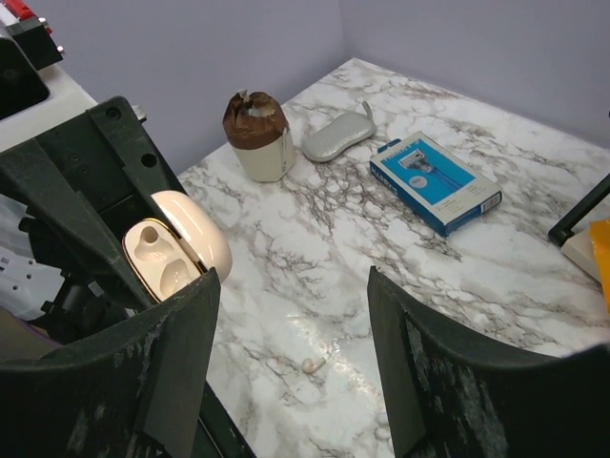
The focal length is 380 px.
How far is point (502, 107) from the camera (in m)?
0.722
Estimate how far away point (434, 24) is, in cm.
72.7
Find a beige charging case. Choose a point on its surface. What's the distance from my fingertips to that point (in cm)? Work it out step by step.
Where the fingertips would meet: at (292, 280), depth ≈ 14.9 cm
Beige charging case: at (159, 261), depth ≈ 16.7 cm
Forward = object depth − fingertip depth = 16.7 − 14.9 = 1.8 cm
Right of the fingertips ≈ -6.0 cm
Down from the fingertips ≈ -0.6 cm
Distance = √(forward² + right² + down²) = √(1.8² + (-6.0)² + (-0.6)²) = 6.3 cm
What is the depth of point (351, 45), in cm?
94.1
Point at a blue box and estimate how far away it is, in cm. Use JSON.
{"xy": [431, 180], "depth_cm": 60.7}
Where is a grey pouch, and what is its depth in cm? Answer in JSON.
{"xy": [350, 128], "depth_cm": 74.5}
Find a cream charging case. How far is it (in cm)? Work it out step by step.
Location: (202, 239)
Edges: (179, 244), (211, 218)
Span in pixels = √((211 − 179)² + (244 − 218)²) = 41 px
True span ≈ 1.9 cm
Depth = focal length × true span ÷ span in pixels = 380 × 1.9 ÷ 41 = 17.6 cm
